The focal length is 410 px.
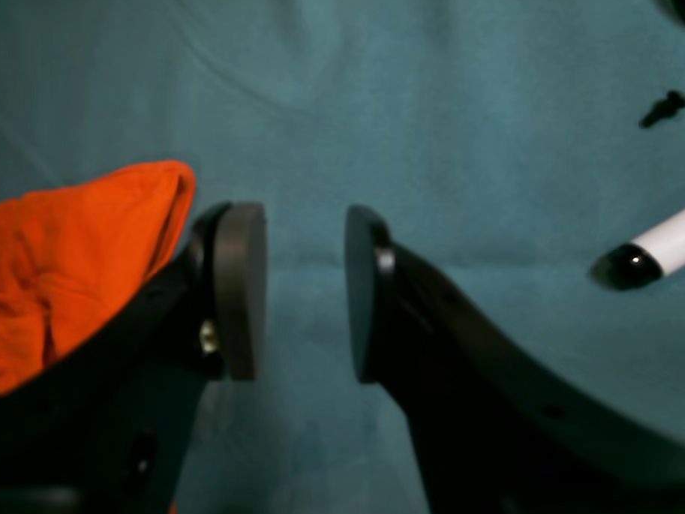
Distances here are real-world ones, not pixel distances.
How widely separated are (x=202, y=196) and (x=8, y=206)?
130mm

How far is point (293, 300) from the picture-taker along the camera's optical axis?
0.209 m

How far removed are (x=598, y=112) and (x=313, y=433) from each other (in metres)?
0.196

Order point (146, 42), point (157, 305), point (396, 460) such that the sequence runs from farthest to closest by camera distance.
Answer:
point (146, 42), point (396, 460), point (157, 305)

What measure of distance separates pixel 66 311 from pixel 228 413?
10.1cm

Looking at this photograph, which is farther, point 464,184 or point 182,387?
point 464,184

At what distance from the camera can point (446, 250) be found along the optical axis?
19.8 centimetres

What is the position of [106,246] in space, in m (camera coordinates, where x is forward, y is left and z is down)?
(0.222, 0.135, -0.006)

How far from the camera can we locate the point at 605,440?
0.170 feet

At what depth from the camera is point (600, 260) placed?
0.185 meters

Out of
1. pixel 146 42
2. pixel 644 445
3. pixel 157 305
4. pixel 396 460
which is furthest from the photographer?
pixel 146 42

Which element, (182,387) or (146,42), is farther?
(146,42)

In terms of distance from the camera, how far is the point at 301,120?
0.226 meters

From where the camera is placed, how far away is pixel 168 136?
0.799 ft

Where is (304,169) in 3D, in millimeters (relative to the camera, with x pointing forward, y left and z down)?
(221, 21, -47)

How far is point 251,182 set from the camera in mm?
226

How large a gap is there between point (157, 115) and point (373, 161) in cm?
14.2

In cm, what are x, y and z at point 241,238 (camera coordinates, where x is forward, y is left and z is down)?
(8.6, 2.2, -0.4)

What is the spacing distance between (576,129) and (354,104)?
105 mm

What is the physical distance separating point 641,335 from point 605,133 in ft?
0.288

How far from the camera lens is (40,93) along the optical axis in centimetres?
27.5

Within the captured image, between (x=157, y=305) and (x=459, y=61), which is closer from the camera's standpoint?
(x=157, y=305)

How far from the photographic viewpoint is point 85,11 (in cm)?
27.9
